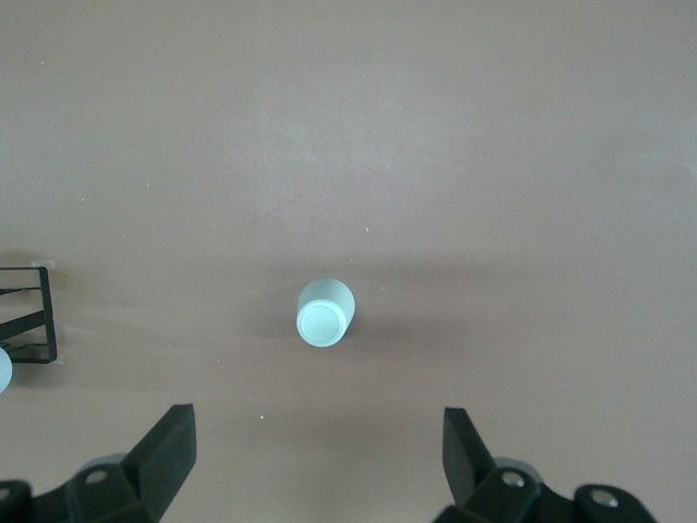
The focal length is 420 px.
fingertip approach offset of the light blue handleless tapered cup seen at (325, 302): 30.5cm
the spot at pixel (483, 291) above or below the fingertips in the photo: above
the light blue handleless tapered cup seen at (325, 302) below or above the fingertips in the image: above
